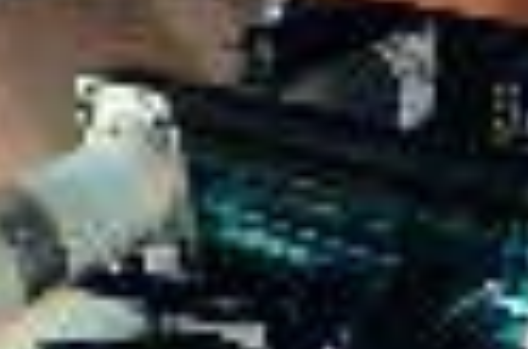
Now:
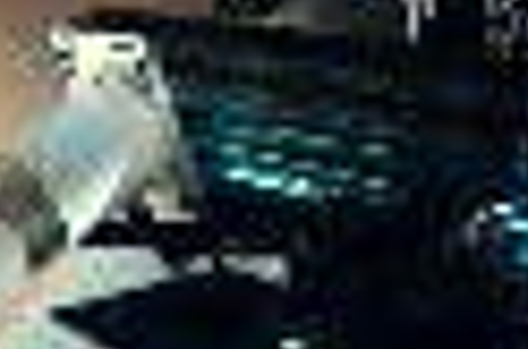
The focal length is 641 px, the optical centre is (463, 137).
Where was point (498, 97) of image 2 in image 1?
[494, 181]
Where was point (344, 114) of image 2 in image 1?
[347, 187]
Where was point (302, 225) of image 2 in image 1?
[291, 292]
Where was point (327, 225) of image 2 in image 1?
[314, 294]
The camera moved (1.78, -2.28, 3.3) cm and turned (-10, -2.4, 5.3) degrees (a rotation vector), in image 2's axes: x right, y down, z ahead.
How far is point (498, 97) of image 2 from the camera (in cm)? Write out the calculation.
Same point in image 1: (494, 181)
Lens distortion: small
With the camera's turn undone = (494, 181) rotated by (10, 2.4, -5.3) degrees = (520, 65)
Disparity in y = 65 - 97 = -32 px
Pixels from centre = 65 - 137 = -72 px
Depth = (focal length · move down - pixels from centre · move ahead) / disparity = (641 · (-2.28) - (-72) · 3.3) / (-32) = (-1461.48 - (-237.6)) / (-32) = -1223.88 / (-32) = 38.2 cm
